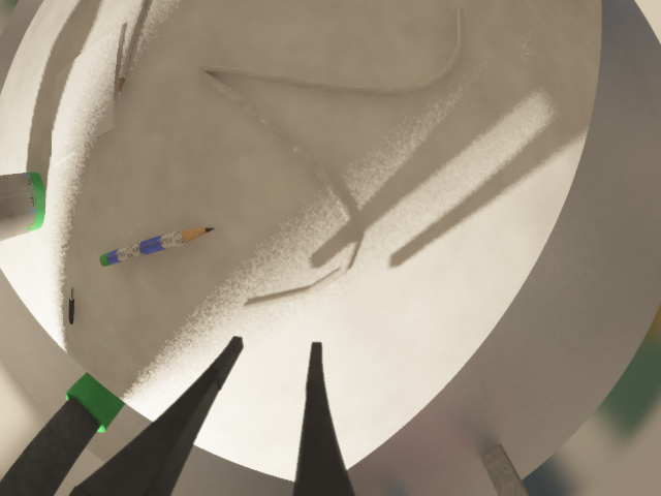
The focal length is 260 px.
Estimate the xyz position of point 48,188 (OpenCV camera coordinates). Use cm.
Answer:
(-30.2, -6.4, 14.9)

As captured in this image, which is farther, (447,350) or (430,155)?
(447,350)

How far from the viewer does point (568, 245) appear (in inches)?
38.30

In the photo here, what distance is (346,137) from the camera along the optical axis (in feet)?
0.501

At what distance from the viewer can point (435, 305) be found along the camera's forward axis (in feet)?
0.599

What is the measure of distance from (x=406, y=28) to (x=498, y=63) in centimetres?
7.9

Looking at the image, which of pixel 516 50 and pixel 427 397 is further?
pixel 427 397

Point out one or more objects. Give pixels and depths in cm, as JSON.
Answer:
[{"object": "pencil", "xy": [152, 245], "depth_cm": 15.7}, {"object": "plug", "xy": [71, 307], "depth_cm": 17.6}]

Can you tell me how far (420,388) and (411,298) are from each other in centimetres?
9.9

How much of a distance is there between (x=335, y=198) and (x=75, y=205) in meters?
0.244

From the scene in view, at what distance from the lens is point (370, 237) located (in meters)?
0.169

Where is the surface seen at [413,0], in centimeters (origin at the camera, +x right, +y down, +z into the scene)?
(6.3, -18.8, 12.3)

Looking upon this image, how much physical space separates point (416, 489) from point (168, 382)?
2.651m

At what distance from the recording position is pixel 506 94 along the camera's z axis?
0.142 meters

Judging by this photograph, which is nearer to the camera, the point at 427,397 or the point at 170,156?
the point at 170,156

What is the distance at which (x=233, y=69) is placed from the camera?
13.4 cm

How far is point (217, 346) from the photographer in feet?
0.621

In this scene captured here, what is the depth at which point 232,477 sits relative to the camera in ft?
4.683
